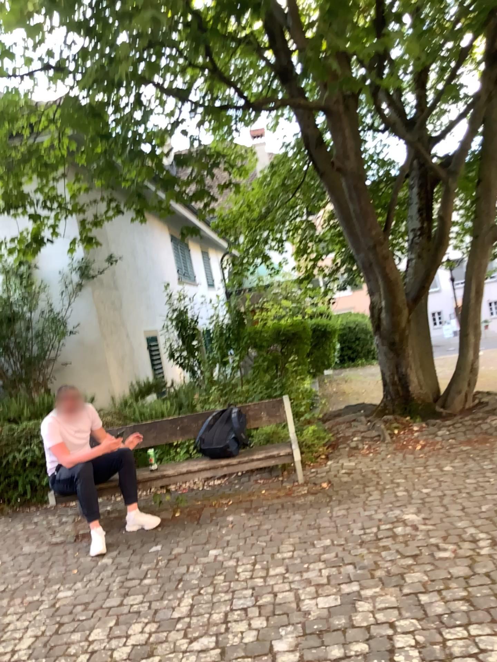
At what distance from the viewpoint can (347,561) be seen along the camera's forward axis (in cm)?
312

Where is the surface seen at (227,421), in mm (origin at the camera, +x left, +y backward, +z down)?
(165, -4680, 831)

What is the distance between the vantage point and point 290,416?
4.69 m

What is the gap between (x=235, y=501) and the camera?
4695 millimetres

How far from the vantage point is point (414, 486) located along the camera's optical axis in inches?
168

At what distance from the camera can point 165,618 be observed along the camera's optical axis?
9.14 feet

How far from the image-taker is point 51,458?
4125 millimetres

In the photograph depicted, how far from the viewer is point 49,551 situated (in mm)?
4184

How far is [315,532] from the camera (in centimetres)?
365

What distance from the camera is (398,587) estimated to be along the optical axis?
2.72 m

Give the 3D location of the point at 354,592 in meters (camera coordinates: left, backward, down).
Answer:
(-0.53, -2.74, 1.34)

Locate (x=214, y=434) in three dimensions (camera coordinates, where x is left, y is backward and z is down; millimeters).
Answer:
(271, -4609, 927)

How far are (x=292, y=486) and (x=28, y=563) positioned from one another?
2.18m

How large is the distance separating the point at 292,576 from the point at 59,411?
2136 millimetres

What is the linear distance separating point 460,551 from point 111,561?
7.34 ft
